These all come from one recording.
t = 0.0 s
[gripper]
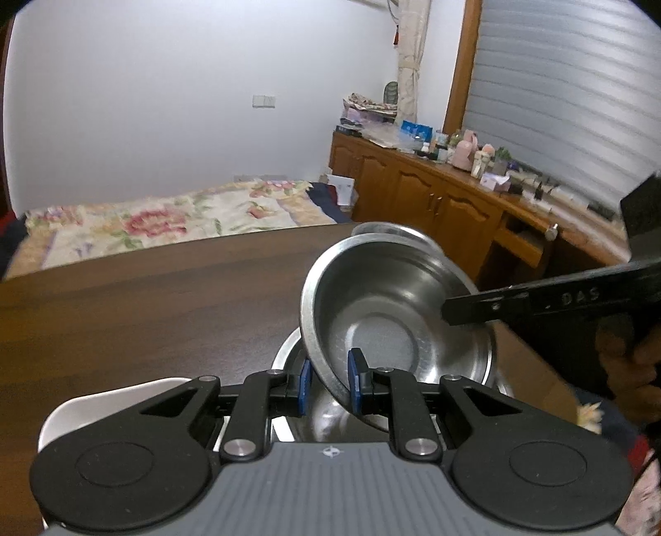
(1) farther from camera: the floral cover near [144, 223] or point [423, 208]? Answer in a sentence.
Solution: Comparing how far the floral cover near [144, 223] and point [423, 208] are from the camera, the farther is point [423, 208].
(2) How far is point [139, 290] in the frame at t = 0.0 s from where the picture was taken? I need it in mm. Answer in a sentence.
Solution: The z-distance from the camera to point [139, 290] in the frame at t = 0.0 s is 300 mm.
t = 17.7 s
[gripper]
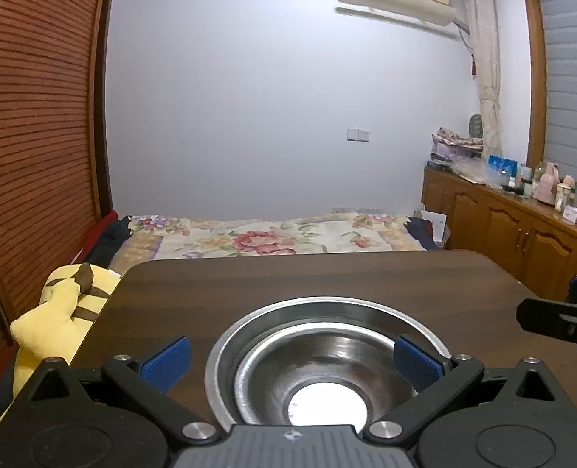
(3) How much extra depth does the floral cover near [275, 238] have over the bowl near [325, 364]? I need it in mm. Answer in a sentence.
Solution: Seen from the camera, the floral cover near [275, 238] lies further off than the bowl near [325, 364] by about 1116 mm.
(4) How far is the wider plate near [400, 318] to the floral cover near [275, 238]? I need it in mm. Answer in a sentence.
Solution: The direct distance between the wider plate near [400, 318] and the floral cover near [275, 238] works out to 1123 mm.
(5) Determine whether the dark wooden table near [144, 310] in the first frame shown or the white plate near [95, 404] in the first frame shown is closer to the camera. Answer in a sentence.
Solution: Comparing the dark wooden table near [144, 310] in the first frame shown with the white plate near [95, 404] in the first frame shown, the nearer to the camera is the white plate.
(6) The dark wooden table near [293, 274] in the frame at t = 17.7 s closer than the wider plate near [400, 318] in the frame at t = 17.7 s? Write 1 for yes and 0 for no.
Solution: 0
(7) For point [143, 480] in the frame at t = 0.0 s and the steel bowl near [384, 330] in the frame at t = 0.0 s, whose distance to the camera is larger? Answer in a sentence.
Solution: Comparing the steel bowl near [384, 330] in the frame at t = 0.0 s and point [143, 480] in the frame at t = 0.0 s, the more distant object is the steel bowl near [384, 330] in the frame at t = 0.0 s.
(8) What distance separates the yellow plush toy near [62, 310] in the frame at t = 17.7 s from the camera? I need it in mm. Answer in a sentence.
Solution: Judging by eye, the yellow plush toy near [62, 310] in the frame at t = 17.7 s is 435 mm from the camera.
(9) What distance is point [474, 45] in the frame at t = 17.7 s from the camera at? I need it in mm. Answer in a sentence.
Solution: From where the picture was taken, point [474, 45] in the frame at t = 17.7 s is about 1730 mm away.
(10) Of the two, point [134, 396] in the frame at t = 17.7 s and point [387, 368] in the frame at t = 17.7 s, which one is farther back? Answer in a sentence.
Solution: From the camera's viewpoint, the farther of point [134, 396] in the frame at t = 17.7 s and point [387, 368] in the frame at t = 17.7 s is point [387, 368] in the frame at t = 17.7 s.
